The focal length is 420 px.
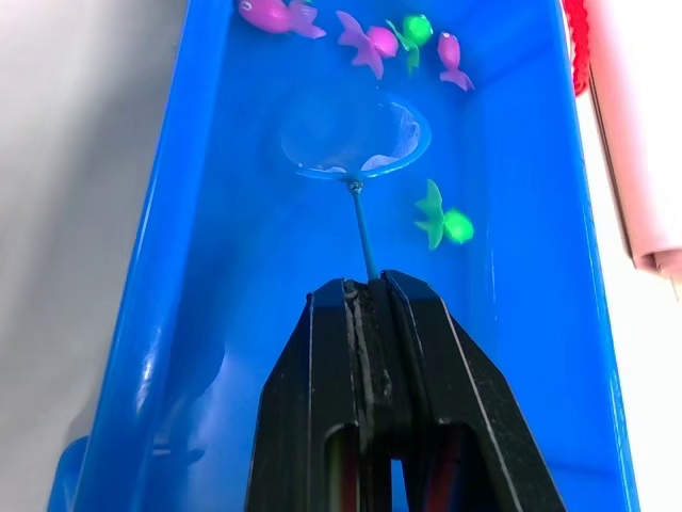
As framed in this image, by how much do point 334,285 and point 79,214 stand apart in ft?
0.422

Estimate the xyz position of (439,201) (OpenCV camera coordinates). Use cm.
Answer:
(5.3, -2.9, 22.8)

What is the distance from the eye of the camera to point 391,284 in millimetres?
80

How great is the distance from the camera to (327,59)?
210 mm

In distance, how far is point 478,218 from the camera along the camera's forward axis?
23.5 centimetres

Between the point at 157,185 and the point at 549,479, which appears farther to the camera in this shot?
the point at 157,185

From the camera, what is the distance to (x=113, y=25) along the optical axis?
0.183 metres

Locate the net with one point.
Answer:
[357,138]

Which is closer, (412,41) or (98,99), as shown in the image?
(98,99)

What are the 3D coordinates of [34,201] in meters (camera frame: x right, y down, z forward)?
(-0.114, -0.020, 0.153)

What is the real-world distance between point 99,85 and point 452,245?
184 mm

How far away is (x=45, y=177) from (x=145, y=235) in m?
0.107

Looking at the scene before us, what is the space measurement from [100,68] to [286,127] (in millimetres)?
82

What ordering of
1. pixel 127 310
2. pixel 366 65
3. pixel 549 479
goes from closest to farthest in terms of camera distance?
pixel 549 479 < pixel 127 310 < pixel 366 65

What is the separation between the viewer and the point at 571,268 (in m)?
0.189

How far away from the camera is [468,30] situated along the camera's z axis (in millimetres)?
240

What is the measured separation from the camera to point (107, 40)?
7.12 inches

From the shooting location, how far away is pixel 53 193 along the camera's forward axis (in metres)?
0.157
